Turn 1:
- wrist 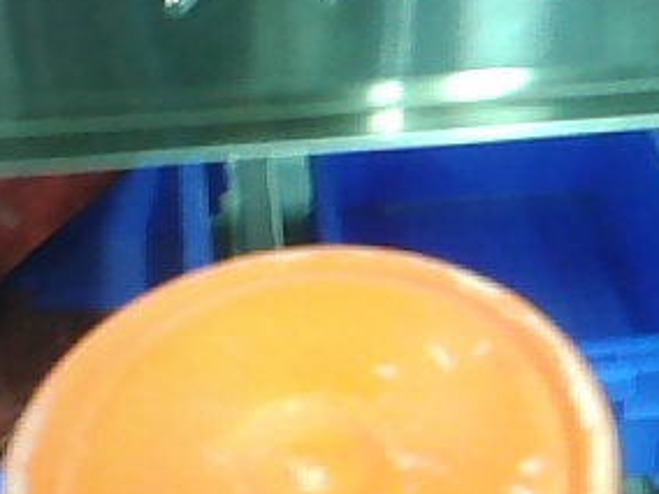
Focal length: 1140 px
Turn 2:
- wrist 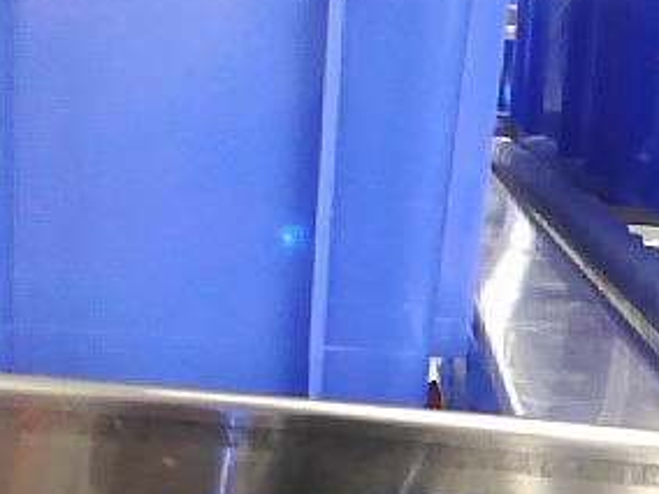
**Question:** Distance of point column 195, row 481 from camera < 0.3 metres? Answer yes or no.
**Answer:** Yes.

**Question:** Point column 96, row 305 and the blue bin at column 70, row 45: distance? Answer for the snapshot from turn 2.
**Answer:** 0.051 metres

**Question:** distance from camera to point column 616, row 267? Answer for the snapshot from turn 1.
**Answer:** Roughly 1.095 metres from the viewpoint.

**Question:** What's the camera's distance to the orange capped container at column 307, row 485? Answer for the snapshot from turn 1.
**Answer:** I'd estimate 0.087 metres.

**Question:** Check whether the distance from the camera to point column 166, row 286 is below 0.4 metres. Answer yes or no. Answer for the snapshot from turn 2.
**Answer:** Yes.

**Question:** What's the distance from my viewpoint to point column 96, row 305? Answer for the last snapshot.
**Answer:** That's 0.228 metres.

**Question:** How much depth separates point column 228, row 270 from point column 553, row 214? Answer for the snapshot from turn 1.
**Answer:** Close to 1.043 metres.

